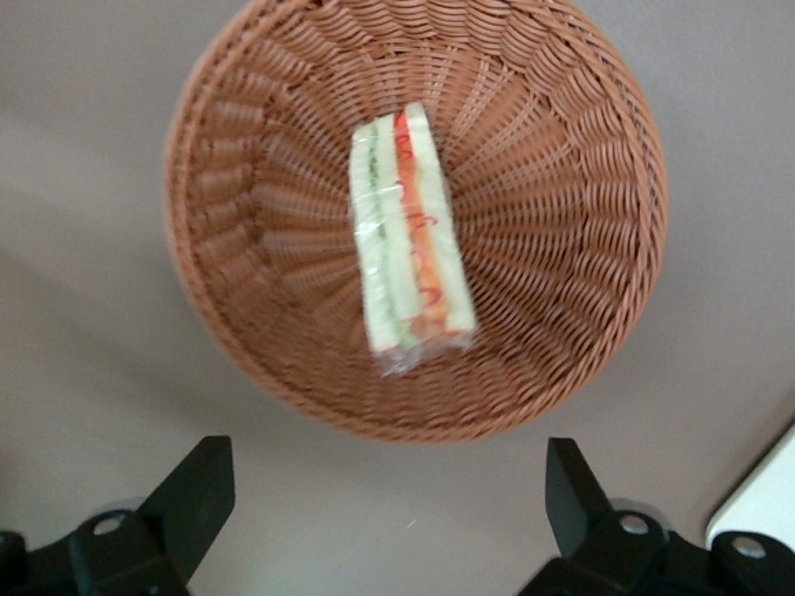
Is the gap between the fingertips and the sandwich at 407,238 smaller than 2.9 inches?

no

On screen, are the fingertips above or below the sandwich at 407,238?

below

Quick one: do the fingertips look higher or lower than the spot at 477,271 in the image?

lower

